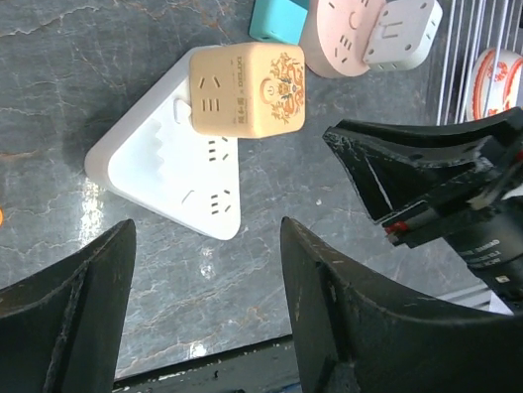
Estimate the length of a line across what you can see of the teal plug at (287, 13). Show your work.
Physical size ≈ 4.5 cm
Edges: (254, 6), (306, 17)
Size in pixels = √((306 − 254)² + (17 − 6)²) = 53 px
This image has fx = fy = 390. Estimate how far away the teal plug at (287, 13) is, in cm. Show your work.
Depth = focal length × physical size / size in pixels = 390 × 4.5 / 53 = 33.1 cm
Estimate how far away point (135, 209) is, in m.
0.30
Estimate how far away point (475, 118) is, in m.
0.50
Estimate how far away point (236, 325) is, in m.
0.38
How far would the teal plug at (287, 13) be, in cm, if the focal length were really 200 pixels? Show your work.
Depth = focal length × physical size / size in pixels = 200 × 4.5 / 53 = 17.0 cm
